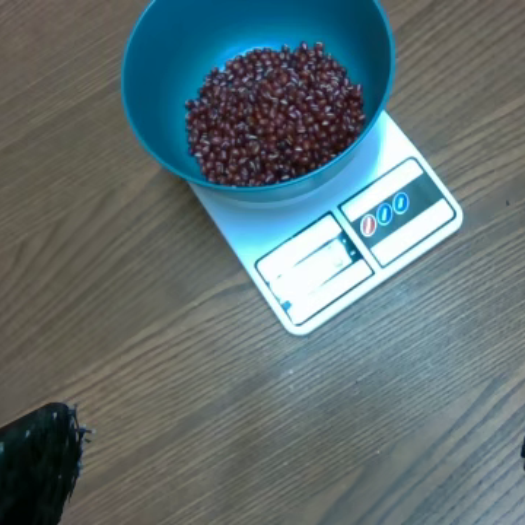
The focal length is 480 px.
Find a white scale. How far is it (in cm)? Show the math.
Pixel: (325, 242)
Endpoints: (242, 264), (415, 149)
Size in pixels = sqrt((415 - 242)^2 + (264 - 149)^2) = 208 px
Physical size: about 15.4 cm
Distance = focal length * physical size / size in pixels = 480 * 15.4 / 208 = 35.5 cm
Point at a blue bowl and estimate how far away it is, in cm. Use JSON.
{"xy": [193, 34], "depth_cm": 33.4}
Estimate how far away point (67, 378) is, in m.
0.355
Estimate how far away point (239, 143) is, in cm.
32.4
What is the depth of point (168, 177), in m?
0.388
